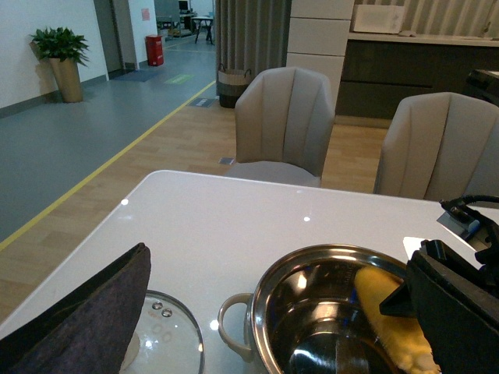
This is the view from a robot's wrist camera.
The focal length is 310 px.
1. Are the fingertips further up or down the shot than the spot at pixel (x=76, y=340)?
Up.
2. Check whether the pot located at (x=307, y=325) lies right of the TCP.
Yes.
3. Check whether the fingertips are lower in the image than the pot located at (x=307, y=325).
No.
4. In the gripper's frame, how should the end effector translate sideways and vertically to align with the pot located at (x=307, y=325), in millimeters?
Right 69 millimeters; down 289 millimeters.
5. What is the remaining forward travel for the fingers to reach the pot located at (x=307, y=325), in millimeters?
About 189 millimeters.
